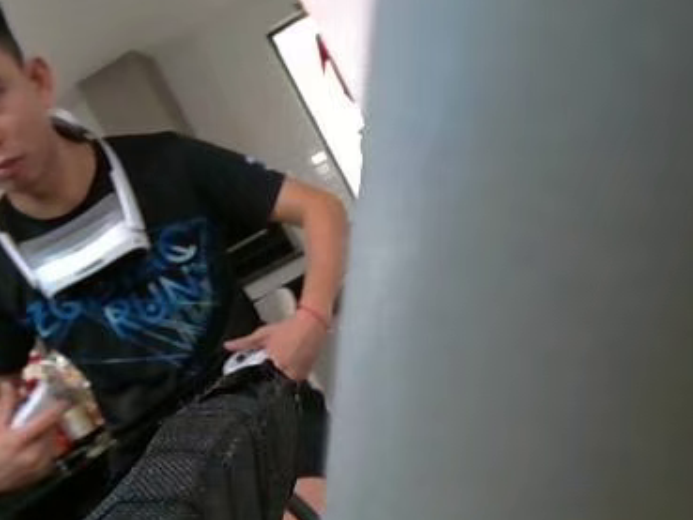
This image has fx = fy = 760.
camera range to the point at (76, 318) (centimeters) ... 106.3
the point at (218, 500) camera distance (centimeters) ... 7.7
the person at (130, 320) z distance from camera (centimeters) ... 106.4
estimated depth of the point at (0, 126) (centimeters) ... 96.0
